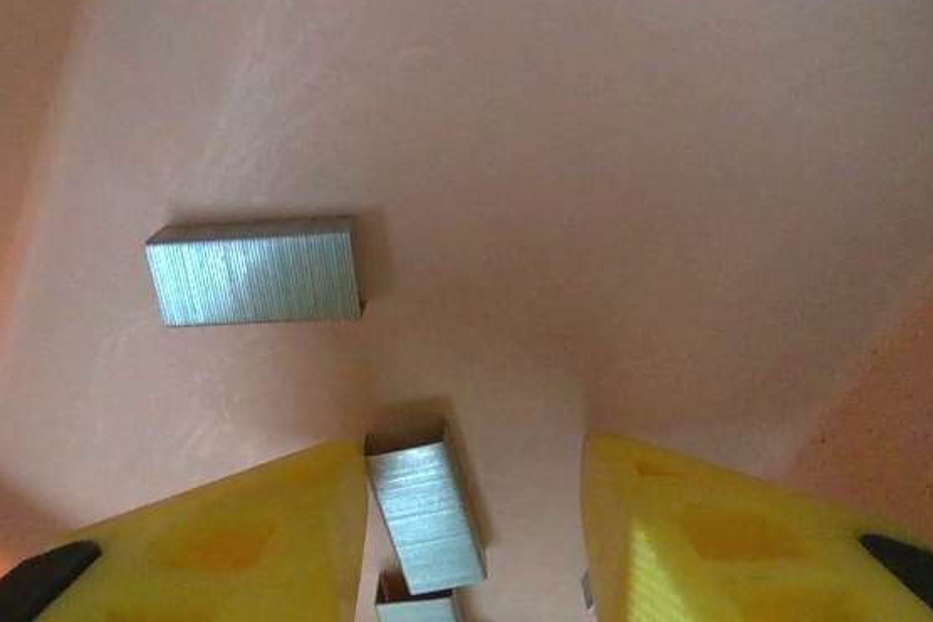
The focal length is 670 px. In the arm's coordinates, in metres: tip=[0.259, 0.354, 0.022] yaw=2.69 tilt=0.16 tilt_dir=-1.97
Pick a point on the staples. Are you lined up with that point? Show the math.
Staples: pixel (423, 508)
Spot straight below the gripper: (470, 438)
Gap right in the picture ≈ -0.007 m
Gap up in the picture ≈ -0.011 m
Picture right, in the arm's axes = (cos(yaw), sin(yaw)) = (cos(2.69), sin(2.69)) = (-0.900, 0.436)
Picture up, in the arm's axes = (-sin(yaw), cos(yaw)) = (-0.436, -0.900)
Move = gap right × picture right + gap up × picture up = -0.007 × (-0.900, 0.436) + (-0.011) × (-0.436, -0.900) = (0.011, 0.007) m
New position = tip + move = (0.259, 0.354) + (0.011, 0.007) = (0.270, 0.361) m
Distance to move = √(0.011² + 0.007²) = 0.013 m
Lined up (within 0.02 m)? 0.013 < 0.02, so yes
